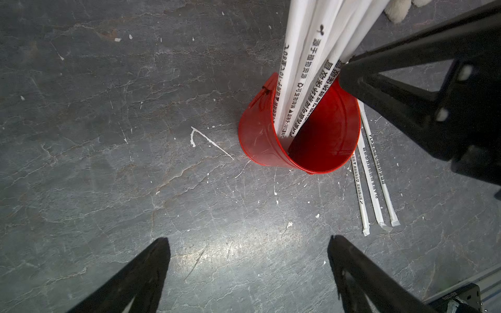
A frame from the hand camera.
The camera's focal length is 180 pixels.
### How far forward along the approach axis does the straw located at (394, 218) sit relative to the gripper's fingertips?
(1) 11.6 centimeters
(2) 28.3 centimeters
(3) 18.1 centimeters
(3)

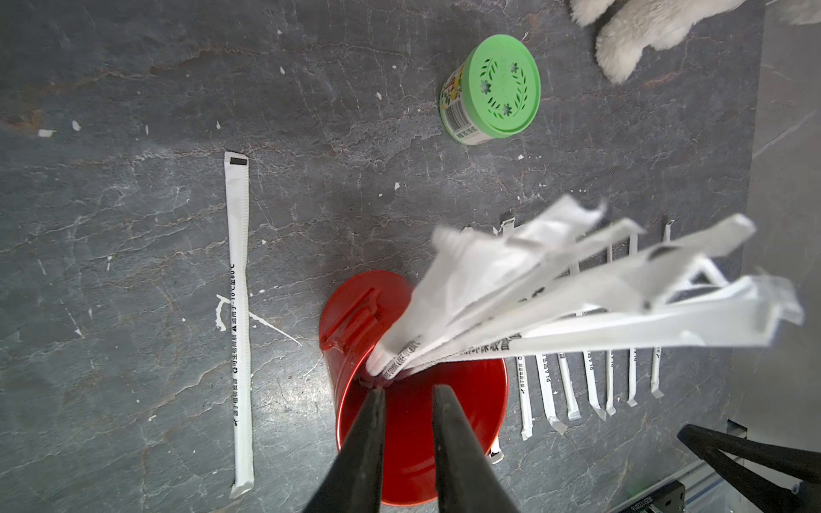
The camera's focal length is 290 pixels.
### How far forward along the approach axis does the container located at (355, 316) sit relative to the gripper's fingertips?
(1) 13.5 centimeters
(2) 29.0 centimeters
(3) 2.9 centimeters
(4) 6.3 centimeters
(4)

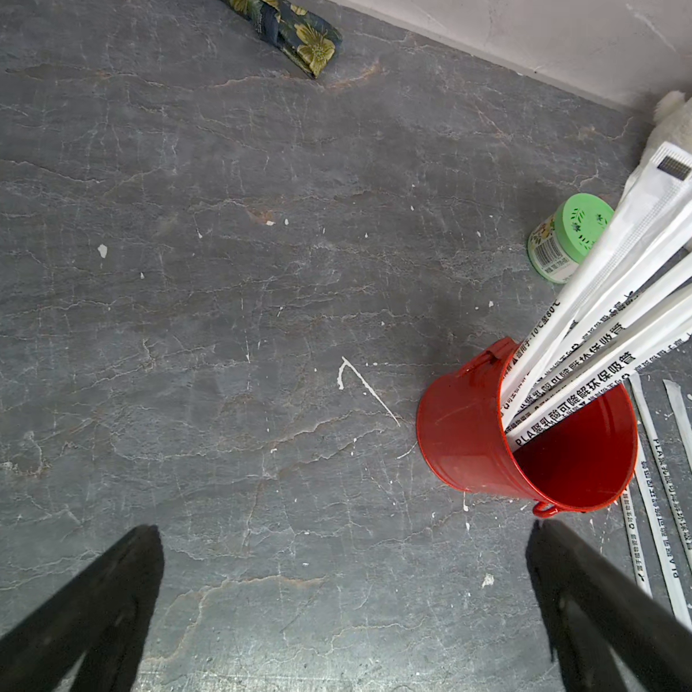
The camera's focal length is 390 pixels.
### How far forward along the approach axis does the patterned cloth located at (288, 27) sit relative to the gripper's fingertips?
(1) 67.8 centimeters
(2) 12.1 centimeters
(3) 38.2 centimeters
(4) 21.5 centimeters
(3)

